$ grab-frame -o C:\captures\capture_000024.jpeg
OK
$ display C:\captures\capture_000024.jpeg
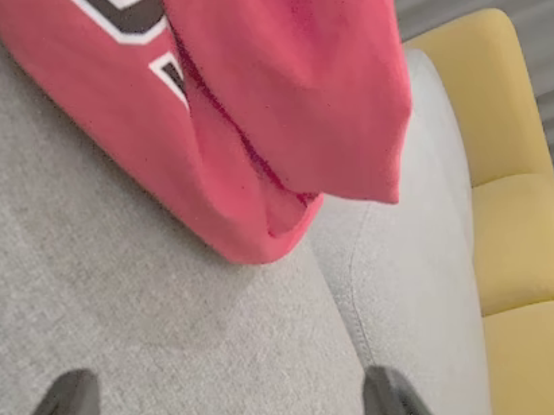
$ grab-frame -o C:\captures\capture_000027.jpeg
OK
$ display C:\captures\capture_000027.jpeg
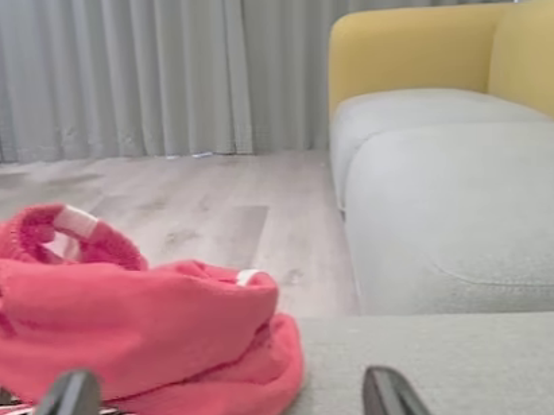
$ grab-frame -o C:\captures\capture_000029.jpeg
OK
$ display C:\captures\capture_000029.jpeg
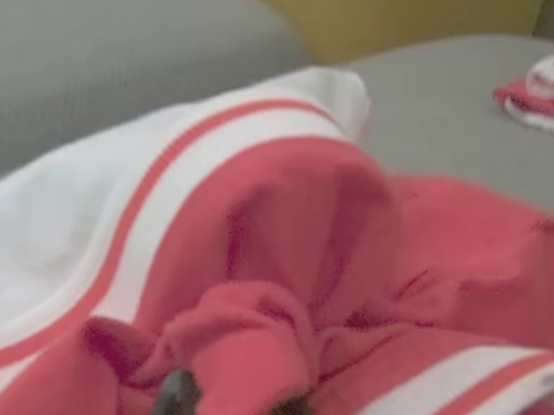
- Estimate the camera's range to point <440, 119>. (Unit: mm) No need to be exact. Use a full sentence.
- Seen from the camera, point <440, 119> lies at a depth of 376 mm.
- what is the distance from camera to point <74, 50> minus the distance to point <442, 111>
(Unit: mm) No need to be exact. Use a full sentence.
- Along the viewing axis, point <74, 50> lies beyond point <442, 111> by 140 mm.
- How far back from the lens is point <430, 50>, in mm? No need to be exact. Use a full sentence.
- By my estimate, point <430, 50> is 506 mm from the camera.
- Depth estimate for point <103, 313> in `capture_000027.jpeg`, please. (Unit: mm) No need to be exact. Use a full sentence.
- The distance from the camera to point <103, 313> in `capture_000027.jpeg` is 263 mm.
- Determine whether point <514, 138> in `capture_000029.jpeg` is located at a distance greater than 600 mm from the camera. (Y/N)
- N
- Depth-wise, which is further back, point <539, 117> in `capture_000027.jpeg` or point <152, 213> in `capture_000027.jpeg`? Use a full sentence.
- Given point <539, 117> in `capture_000027.jpeg` and point <152, 213> in `capture_000027.jpeg`, the farther one from the lens is point <152, 213> in `capture_000027.jpeg`.
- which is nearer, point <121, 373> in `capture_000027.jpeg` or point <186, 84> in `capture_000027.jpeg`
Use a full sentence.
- Point <121, 373> in `capture_000027.jpeg` and point <186, 84> in `capture_000027.jpeg` differ in depth, and the closer of them is point <121, 373> in `capture_000027.jpeg`.
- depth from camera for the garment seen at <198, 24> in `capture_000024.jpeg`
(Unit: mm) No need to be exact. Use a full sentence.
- Looking through the camera, the garment seen at <198, 24> in `capture_000024.jpeg` is about 186 mm away.
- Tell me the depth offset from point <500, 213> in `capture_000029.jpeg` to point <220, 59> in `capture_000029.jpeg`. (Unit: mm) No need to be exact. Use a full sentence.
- Relative to point <500, 213> in `capture_000029.jpeg`, point <220, 59> in `capture_000029.jpeg` is further back by 397 mm.
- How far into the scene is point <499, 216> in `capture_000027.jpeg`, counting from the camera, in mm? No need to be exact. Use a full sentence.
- The distance from the camera to point <499, 216> in `capture_000027.jpeg` is 800 mm.
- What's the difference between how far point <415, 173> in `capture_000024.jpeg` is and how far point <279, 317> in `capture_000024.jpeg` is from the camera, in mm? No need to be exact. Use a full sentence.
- The depth of point <415, 173> in `capture_000024.jpeg` exceeds that of point <279, 317> in `capture_000024.jpeg` by 886 mm.
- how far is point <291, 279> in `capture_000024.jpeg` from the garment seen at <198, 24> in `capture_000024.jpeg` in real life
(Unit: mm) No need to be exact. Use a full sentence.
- The 3D distance between the garment seen at <198, 24> in `capture_000024.jpeg` and point <291, 279> in `capture_000024.jpeg` comes to 175 mm.
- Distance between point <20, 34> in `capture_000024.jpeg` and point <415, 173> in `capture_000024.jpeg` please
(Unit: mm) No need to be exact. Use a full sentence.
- The 3D distance between point <20, 34> in `capture_000024.jpeg` and point <415, 173> in `capture_000024.jpeg` comes to 1056 mm.
